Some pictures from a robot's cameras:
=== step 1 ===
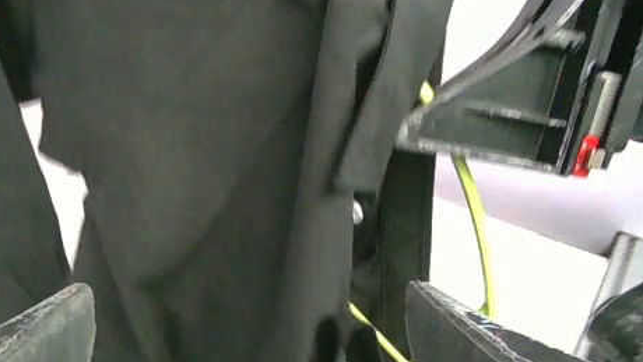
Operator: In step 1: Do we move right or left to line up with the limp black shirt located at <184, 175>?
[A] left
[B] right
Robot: [A] left
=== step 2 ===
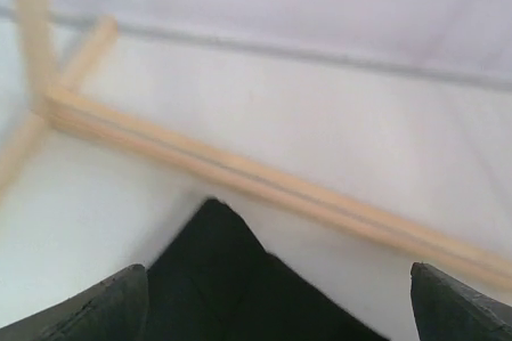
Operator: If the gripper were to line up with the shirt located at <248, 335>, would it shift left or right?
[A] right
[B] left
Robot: [B] left
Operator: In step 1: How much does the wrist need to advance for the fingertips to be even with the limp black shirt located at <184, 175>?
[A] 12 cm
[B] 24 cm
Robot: [A] 12 cm
